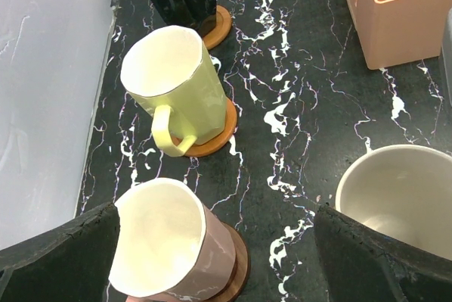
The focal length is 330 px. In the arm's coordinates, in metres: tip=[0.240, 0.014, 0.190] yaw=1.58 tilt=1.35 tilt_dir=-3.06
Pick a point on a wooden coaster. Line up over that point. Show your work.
Wooden coaster: at (225, 297)
Going straight down, the gripper lands at: (275, 273)
Gap right in the picture ≈ -0.046 m
Gap up in the picture ≈ -0.020 m
Picture right, in the arm's axes = (cos(yaw), sin(yaw)) = (cos(1.58), sin(1.58)) = (-0.009, 1.000)
Picture up, in the arm's axes = (-sin(yaw), cos(yaw)) = (-1.000, -0.009)
Move = gap right × picture right + gap up × picture up = -0.046 × (-0.009, 1.000) + (-0.020) × (-1.000, -0.009) = (0.020, -0.046) m
Target = tip + move = (0.240, 0.014) + (0.020, -0.046) = (0.260, -0.032) m
Length of the move = √(0.020² + (-0.046)²) = 0.050 m
Already lined up (within 0.02 m)? 0.050 ≥ 0.02, so no
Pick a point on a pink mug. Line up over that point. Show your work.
Pink mug: at (174, 260)
Going straight down, the gripper lands at: (275, 273)
Gap right in the picture ≈ -0.078 m
Gap up in the picture ≈ 0.007 m
Picture right, in the arm's axes = (cos(yaw), sin(yaw)) = (cos(1.58), sin(1.58)) = (-0.009, 1.000)
Picture up, in the arm's axes = (-sin(yaw), cos(yaw)) = (-1.000, -0.009)
Move = gap right × picture right + gap up × picture up = -0.078 × (-0.009, 1.000) + 0.007 × (-1.000, -0.009) = (-0.006, -0.078) m
Target = tip + move = (0.240, 0.014) + (-0.006, -0.078) = (0.234, -0.064) m
Length of the move = √((-0.006)² + (-0.078)²) = 0.078 m
Already lined up (within 0.02 m)? 0.078 ≥ 0.02, so no
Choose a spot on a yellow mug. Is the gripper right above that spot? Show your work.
Yellow mug: at (169, 80)
Going straight down, the gripper lands at: (275, 273)
Gap right in the picture ≈ -0.070 m
Gap up in the picture ≈ 0.159 m
Picture right, in the arm's axes = (cos(yaw), sin(yaw)) = (cos(1.58), sin(1.58)) = (-0.009, 1.000)
Picture up, in the arm's axes = (-sin(yaw), cos(yaw)) = (-1.000, -0.009)
Move = gap right × picture right + gap up × picture up = -0.070 × (-0.009, 1.000) + 0.159 × (-1.000, -0.009) = (-0.158, -0.071) m
Target = tip + move = (0.240, 0.014) + (-0.158, -0.071) = (0.082, -0.057) m
Length of the move = √((-0.158)² + (-0.071)²) = 0.173 m
Lined up (within 0.02 m)? 0.173 ≥ 0.02, so no
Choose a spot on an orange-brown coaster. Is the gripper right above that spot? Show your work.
Orange-brown coaster: at (216, 35)
Going straight down, the gripper lands at: (275, 273)
Gap right in the picture ≈ -0.056 m
Gap up in the picture ≈ 0.320 m
Picture right, in the arm's axes = (cos(yaw), sin(yaw)) = (cos(1.58), sin(1.58)) = (-0.009, 1.000)
Picture up, in the arm's axes = (-sin(yaw), cos(yaw)) = (-1.000, -0.009)
Move = gap right × picture right + gap up × picture up = -0.056 × (-0.009, 1.000) + 0.320 × (-1.000, -0.009) = (-0.319, -0.059) m
Target = tip + move = (0.240, 0.014) + (-0.319, -0.059) = (-0.079, -0.045) m
Length of the move = √((-0.319)² + (-0.059)²) = 0.324 m
Lined up (within 0.02 m)? 0.324 ≥ 0.02, so no
